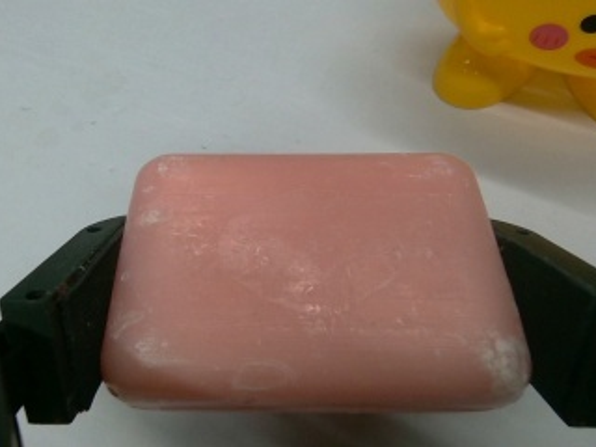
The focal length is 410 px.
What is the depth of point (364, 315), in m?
0.069
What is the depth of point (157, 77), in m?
0.187
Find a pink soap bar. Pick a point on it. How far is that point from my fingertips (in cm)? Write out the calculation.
Where the fingertips would meet: pixel (299, 254), depth ≈ 11.2 cm
Pink soap bar: pixel (313, 295), depth ≈ 7.1 cm
Ahead = object depth - fingertip depth = 7.1 - 11.2 = -4.1 cm
Right of the fingertips ≈ -0.1 cm
Down from the fingertips ≈ 0.4 cm
Straight-line distance = sqrt(ahead^2 + right^2 + down^2) = sqrt((-4.1)^2 + (-0.1)^2 + 0.4^2) = 4.1 cm
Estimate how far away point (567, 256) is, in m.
0.077
